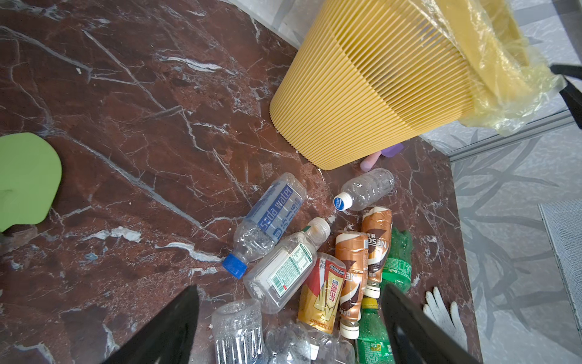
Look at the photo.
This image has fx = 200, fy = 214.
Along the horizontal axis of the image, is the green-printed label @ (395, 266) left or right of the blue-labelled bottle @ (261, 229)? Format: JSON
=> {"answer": "right"}
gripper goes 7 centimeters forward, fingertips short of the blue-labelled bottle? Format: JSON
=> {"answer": true}
